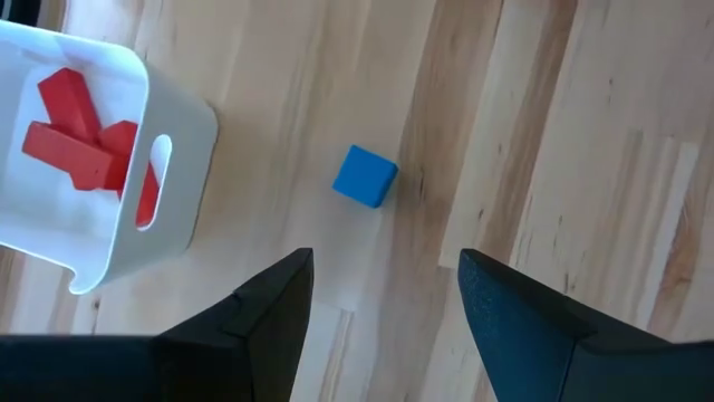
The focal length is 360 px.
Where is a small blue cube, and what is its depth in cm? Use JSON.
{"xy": [368, 172], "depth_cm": 22.2}
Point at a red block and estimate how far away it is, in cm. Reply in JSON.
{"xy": [63, 88], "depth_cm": 27.4}
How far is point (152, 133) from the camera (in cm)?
19.9
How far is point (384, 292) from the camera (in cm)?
25.0
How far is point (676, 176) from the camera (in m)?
0.220
